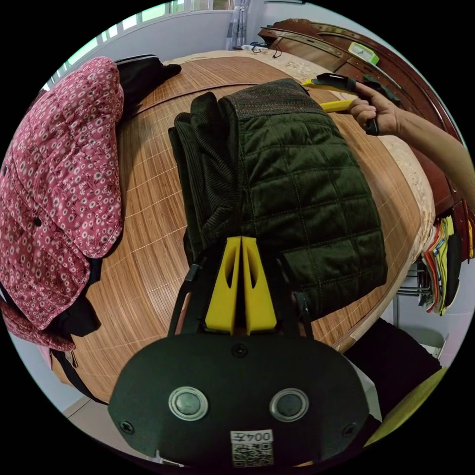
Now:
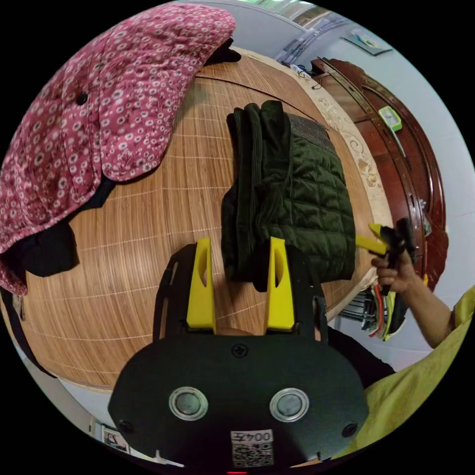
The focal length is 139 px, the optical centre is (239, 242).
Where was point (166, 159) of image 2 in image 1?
[126, 221]
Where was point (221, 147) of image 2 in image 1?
[173, 179]
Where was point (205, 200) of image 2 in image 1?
[169, 248]
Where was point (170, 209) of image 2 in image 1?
[143, 268]
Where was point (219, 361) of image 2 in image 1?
on the gripper
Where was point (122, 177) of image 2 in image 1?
[100, 254]
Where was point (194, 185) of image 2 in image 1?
[157, 236]
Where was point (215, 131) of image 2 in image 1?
[165, 164]
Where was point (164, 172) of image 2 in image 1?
[128, 235]
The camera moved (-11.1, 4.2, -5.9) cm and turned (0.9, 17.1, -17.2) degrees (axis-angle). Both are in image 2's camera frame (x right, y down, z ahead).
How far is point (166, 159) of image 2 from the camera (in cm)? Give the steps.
In image 1: (126, 221)
Lens distortion: too large to triangulate
Depth by eye ≈ 20.3 cm
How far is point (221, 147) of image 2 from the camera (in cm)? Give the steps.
In image 1: (173, 179)
Lens distortion: too large to triangulate
Depth by eye ≈ 25.2 cm
